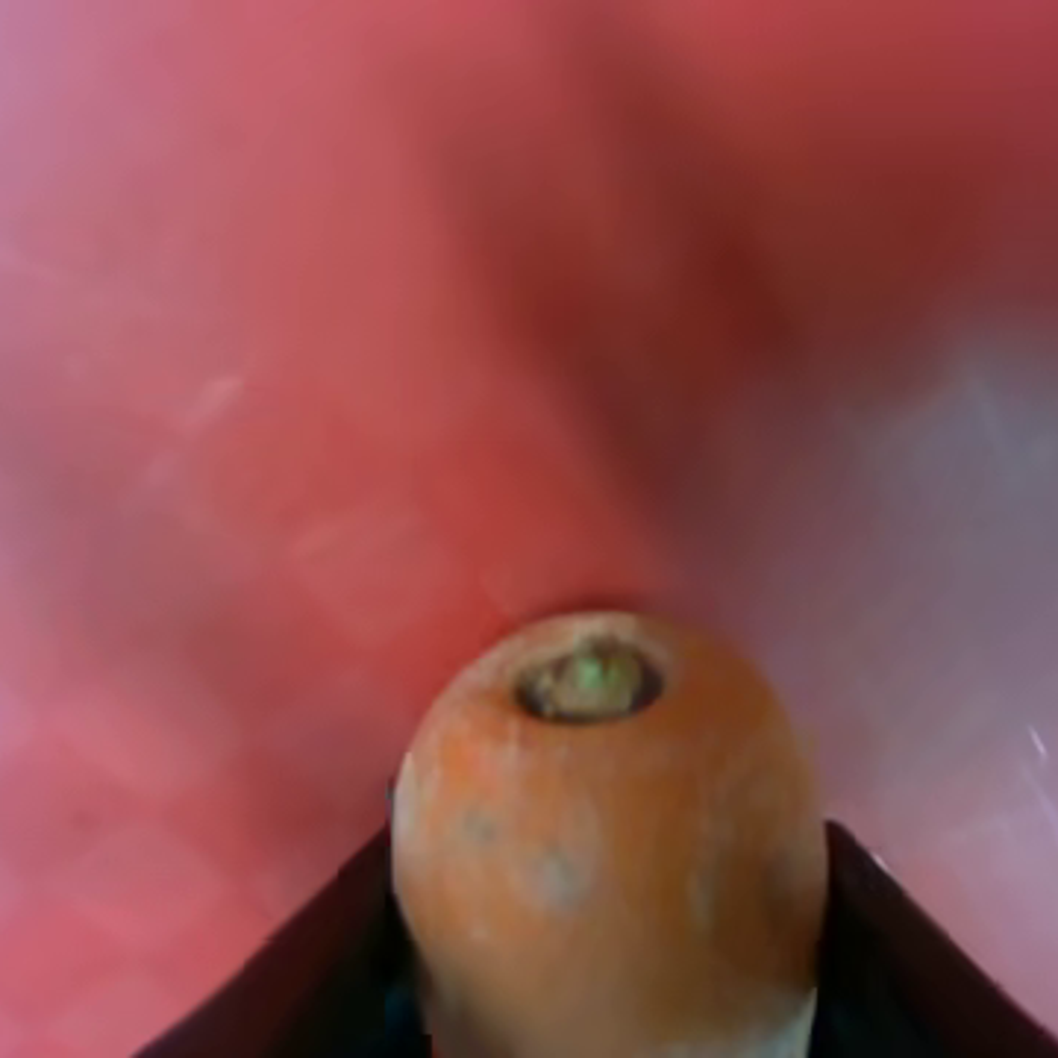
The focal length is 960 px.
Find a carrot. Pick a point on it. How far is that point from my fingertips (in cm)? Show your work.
Where the fingertips would meet: at (613, 870), depth ≈ 9.5 cm
Carrot: at (609, 862), depth ≈ 7.0 cm
Forward = object depth - fingertip depth = 7.0 - 9.5 = -2.5 cm
Right of the fingertips ≈ 0.0 cm
Down from the fingertips ≈ -1.0 cm
Straight-line distance = sqrt(forward^2 + right^2 + down^2) = sqrt((-2.5)^2 + 0.0^2 + (-1.0)^2) = 2.7 cm
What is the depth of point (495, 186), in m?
0.08
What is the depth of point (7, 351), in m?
0.07
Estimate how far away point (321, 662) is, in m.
0.09
